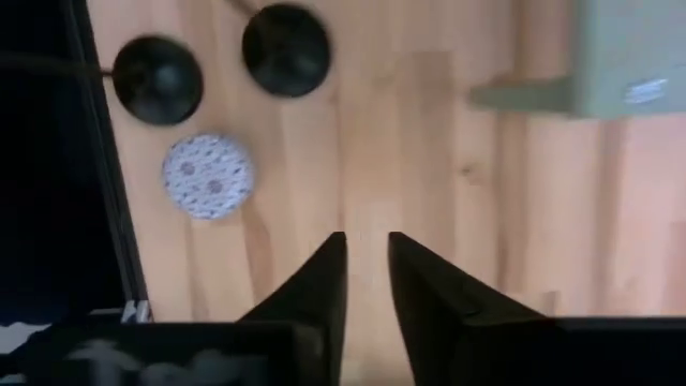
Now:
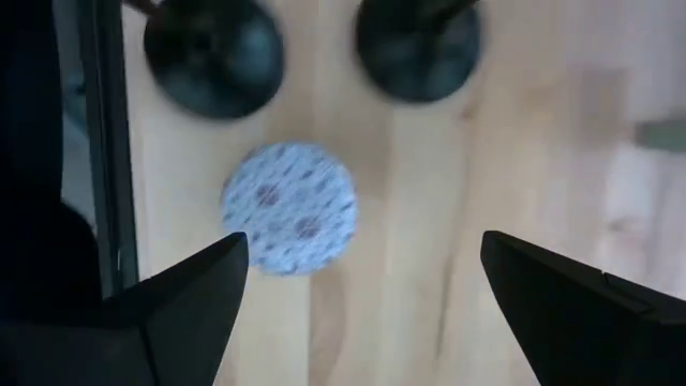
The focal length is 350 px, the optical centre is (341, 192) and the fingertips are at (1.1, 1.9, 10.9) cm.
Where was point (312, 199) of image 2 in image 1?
[214, 168]
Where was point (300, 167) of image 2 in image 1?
[204, 149]
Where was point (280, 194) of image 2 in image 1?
[195, 167]
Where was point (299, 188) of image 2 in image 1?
[205, 162]
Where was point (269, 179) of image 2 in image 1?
[187, 158]
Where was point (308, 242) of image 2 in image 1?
[217, 196]
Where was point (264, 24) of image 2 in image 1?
[177, 61]
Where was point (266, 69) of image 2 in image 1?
[187, 89]
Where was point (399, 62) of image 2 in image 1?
[270, 73]
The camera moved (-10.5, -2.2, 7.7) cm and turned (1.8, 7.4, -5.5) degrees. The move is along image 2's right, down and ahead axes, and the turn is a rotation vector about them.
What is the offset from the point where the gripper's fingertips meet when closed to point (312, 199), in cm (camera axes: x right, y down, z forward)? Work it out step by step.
In image 1: (214, 168)
Lens distortion: small
Without the rotation = (214, 168) rotated by (-1.8, -7.4, 5.5) degrees = (163, 163)
Parallax in x = 163 - 312 = -149 px
Pixels from centre = 163 - 341 = -178 px
Depth = (focal length * move right - pixels from centre * move ahead) / parallax = (350 * (-10.5) - (-178) * 7.7) / (-149) = (-3675 - (-1370.6)) / (-149) = -2304.4 / (-149) = 15.5 cm
Right of the camera = (x - centre x) * depth / focal length = (312 - 341) * 15.5 / 350 = -1.3 cm
Down from the camera = (y - centre y) * depth / focal length = (199 - 192) * 15.5 / 350 = 0.3 cm
From the fingertips = (right, down, depth) - fingertips = (-1.3, 0.3, 15.5) - (1.1, 1.9, 10.9) = (-2.4, -1.6, 4.6) cm
Would closing now pinch that exact spot? no
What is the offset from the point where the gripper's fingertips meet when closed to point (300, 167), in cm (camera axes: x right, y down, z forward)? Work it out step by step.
In image 1: (204, 149)
Lens distortion: small
Without the rotation = (204, 149) rotated by (-1.8, -7.4, 5.5) degrees = (154, 142)
Parallax in x = 154 - 300 = -146 px
Pixels from centre = 154 - 341 = -187 px
Depth = (focal length * move right - pixels from centre * move ahead) / parallax = (350 * (-10.5) - (-187) * 7.7) / (-146) = (-3675 - (-1439.9)) / (-146) = -2235.1 / (-146) = 15.3 cm
Right of the camera = (x - centre x) * depth / focal length = (300 - 341) * 15.3 / 350 = -1.8 cm
Down from the camera = (y - centre y) * depth / focal length = (167 - 192) * 15.3 / 350 = -1.1 cm
From the fingertips = (right, down, depth) - fingertips = (-1.8, -1.1, 15.3) - (1.1, 1.9, 10.9) = (-2.9, -3.0, 4.4) cm
Would closing now pinch that exact spot? no
